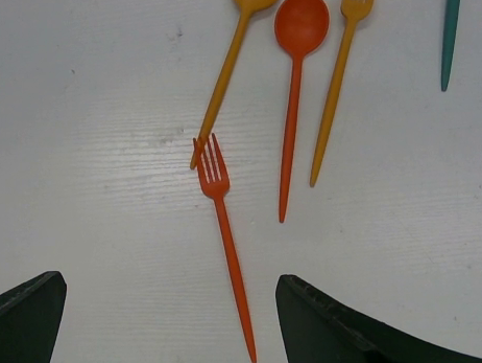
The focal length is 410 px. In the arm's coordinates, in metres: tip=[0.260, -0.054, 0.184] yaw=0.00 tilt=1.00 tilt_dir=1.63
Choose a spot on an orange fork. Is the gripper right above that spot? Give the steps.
Orange fork: pixel (216, 189)
Where the gripper would land: (199, 283)
Gap right in the picture ~ 0.014 m
Gap up in the picture ~ 0.072 m
Picture right, in the arm's axes = (cos(yaw), sin(yaw)) = (cos(0.00), sin(0.00)) = (1.000, 0.000)
Picture up, in the arm's axes = (-sin(yaw), cos(yaw)) = (0.000, 1.000)
Move = gap right * picture right + gap up * picture up = 0.014 * (1.000, 0.000) + 0.072 * (0.000, 1.000) = (0.014, 0.072) m
Goal = tip + move = (0.260, -0.054) + (0.014, 0.072) = (0.274, 0.018) m
Distance to move = sqrt(0.014**2 + 0.072**2) = 0.073 m
Lined up (within 0.02 m)? 0.073 >= 0.02, so no
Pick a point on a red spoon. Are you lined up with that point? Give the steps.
Red spoon: pixel (296, 83)
Where the gripper would land: (199, 283)
Gap right in the picture ~ 0.076 m
Gap up in the picture ~ 0.154 m
Picture right, in the arm's axes = (cos(yaw), sin(yaw)) = (cos(0.00), sin(0.00)) = (1.000, 0.000)
Picture up, in the arm's axes = (-sin(yaw), cos(yaw)) = (0.000, 1.000)
Move = gap right * picture right + gap up * picture up = 0.076 * (1.000, 0.000) + 0.154 * (0.000, 1.000) = (0.076, 0.154) m
Goal = tip + move = (0.260, -0.054) + (0.076, 0.154) = (0.336, 0.100) m
Distance to move = sqrt(0.076**2 + 0.154**2) = 0.172 m
Lined up (within 0.02 m)? 0.172 >= 0.02, so no
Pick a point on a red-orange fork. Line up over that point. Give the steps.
Red-orange fork: pixel (226, 240)
Where the gripper would land: (199, 283)
Gap right in the picture ~ 0.021 m
Gap up in the picture ~ 0.033 m
Picture right, in the arm's axes = (cos(yaw), sin(yaw)) = (cos(0.00), sin(0.00)) = (1.000, 0.000)
Picture up, in the arm's axes = (-sin(yaw), cos(yaw)) = (0.000, 1.000)
Move = gap right * picture right + gap up * picture up = 0.021 * (1.000, 0.000) + 0.033 * (0.000, 1.000) = (0.021, 0.033) m
Goal = tip + move = (0.260, -0.054) + (0.021, 0.033) = (0.281, -0.021) m
Distance to move = sqrt(0.021**2 + 0.033**2) = 0.039 m
Lined up before the move (within 0.02 m)? 0.039 >= 0.02, so no
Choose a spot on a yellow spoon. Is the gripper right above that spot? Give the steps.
Yellow spoon: pixel (234, 50)
Where the gripper would land: (199, 283)
Gap right in the picture ~ 0.029 m
Gap up in the picture ~ 0.184 m
Picture right, in the arm's axes = (cos(yaw), sin(yaw)) = (cos(0.00), sin(0.00)) = (1.000, 0.000)
Picture up, in the arm's axes = (-sin(yaw), cos(yaw)) = (0.000, 1.000)
Move = gap right * picture right + gap up * picture up = 0.029 * (1.000, 0.000) + 0.184 * (0.000, 1.000) = (0.029, 0.184) m
Goal = tip + move = (0.260, -0.054) + (0.029, 0.184) = (0.289, 0.130) m
Distance to move = sqrt(0.029**2 + 0.184**2) = 0.186 m
Lined up (within 0.02 m)? 0.186 >= 0.02, so no
